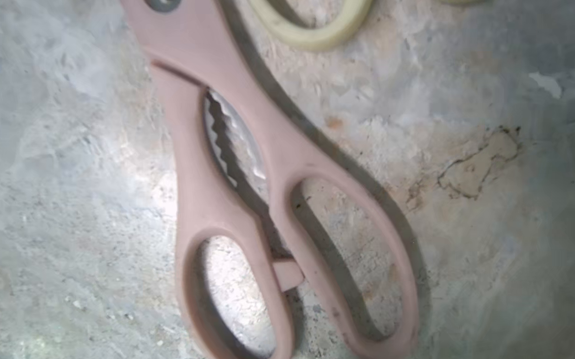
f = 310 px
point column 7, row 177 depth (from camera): 4.5 inches.
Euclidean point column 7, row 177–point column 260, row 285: 3.5 inches.
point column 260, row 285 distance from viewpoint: 4.0 inches.
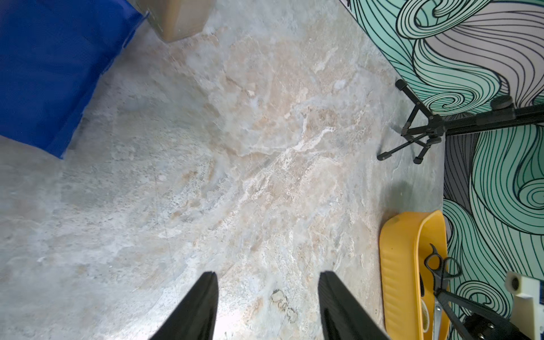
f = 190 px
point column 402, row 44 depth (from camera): 16.2 inches.
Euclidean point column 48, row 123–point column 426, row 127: 20.4 inches.
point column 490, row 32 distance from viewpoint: 14.4 inches.
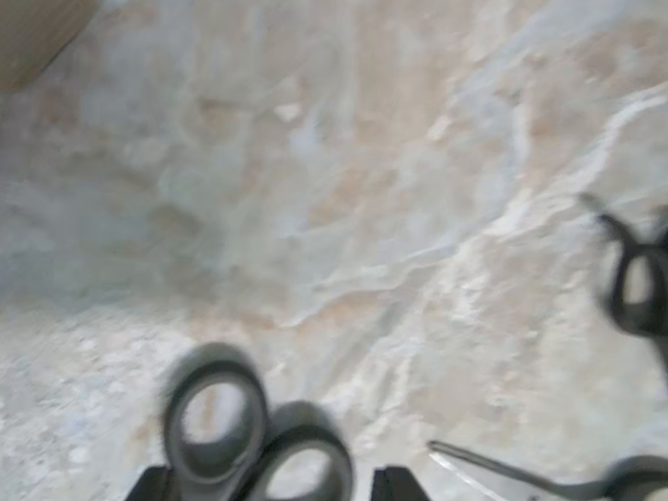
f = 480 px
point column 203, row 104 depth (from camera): 6.1 inches.
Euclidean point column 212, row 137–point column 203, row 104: 0.4 inches.
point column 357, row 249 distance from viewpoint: 6.7 inches.
